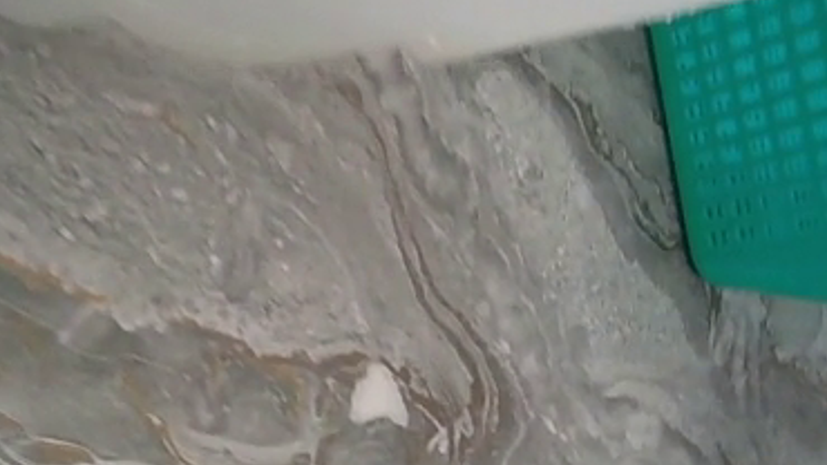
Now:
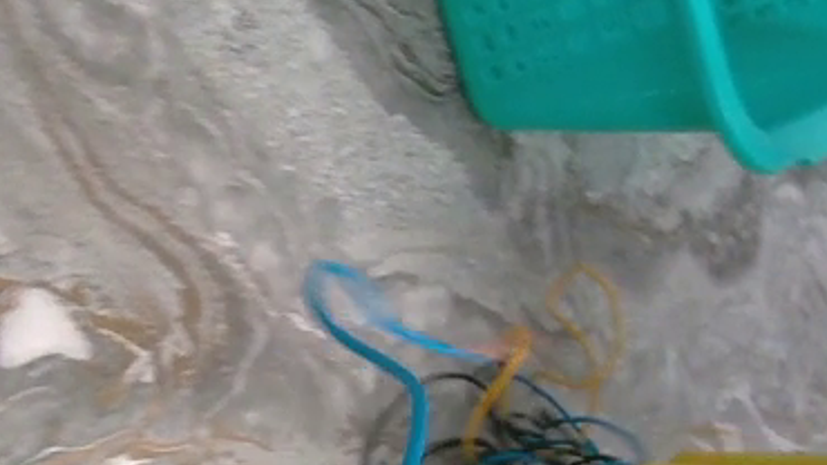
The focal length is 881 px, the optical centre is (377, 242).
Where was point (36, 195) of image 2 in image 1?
[387, 292]
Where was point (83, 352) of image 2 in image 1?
[403, 420]
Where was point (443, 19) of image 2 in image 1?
[676, 185]
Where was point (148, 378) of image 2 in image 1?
[443, 450]
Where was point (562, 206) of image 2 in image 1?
[755, 360]
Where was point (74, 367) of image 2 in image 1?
[397, 431]
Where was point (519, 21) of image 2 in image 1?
[751, 198]
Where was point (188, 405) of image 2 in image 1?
out of view
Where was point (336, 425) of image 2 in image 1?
out of view
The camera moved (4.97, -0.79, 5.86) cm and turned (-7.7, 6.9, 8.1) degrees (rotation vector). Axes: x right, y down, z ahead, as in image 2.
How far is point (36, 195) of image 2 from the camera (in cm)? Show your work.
Same point in image 1: (387, 292)
Lens distortion: small
Without the rotation = (387, 292) rotated by (7.7, -6.9, -8.1) degrees = (279, 179)
Shift in x = 279 - 36 = 243 px
Pixels from centre = 279 - 377 = -98 px
Depth = (focal length * move right - pixels from centre * move ahead) / shift = (881 * 4.97 - (-98) * 5.86) / 243 = (4378.57 - (-574.28)) / 243 = 4952.85 / 243 = 20.4 cm
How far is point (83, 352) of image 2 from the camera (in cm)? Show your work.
Same point in image 1: (403, 420)
Lens distortion: small
Without the rotation = (403, 420) rotated by (7.7, -6.9, -8.1) degrees = (314, 302)
Shift in x = 314 - 83 = 231 px
Pixels from centre = 314 - 377 = -63 px
Depth = (focal length * move right - pixels from centre * move ahead) / shift = (881 * 4.97 - (-63) * 5.86) / 231 = (4378.57 - (-369.18)) / 231 = 4747.75 / 231 = 20.6 cm
